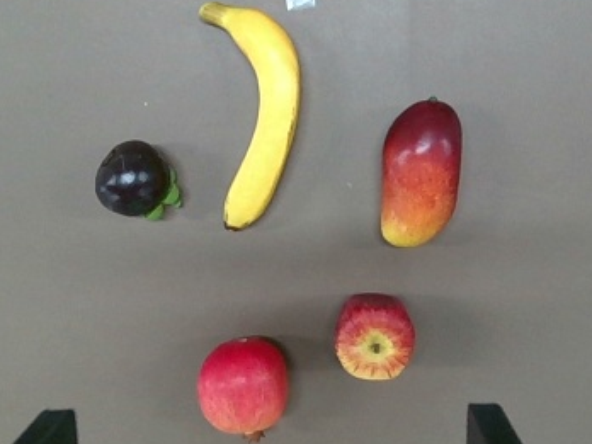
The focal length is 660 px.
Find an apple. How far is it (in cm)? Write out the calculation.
Position in the image: (375, 334)
Edge pixels: (375, 293), (375, 380)
Span in pixels = 380 - 293 = 87 px
Real span: about 7.0 cm
Depth = focal length * real span / span in pixels = 660 * 7.0 / 87 = 53.1 cm
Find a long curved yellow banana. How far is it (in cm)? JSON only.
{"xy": [254, 29], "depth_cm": 53.3}
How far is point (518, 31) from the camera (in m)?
0.55
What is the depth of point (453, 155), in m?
0.52
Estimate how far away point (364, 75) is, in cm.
55.8
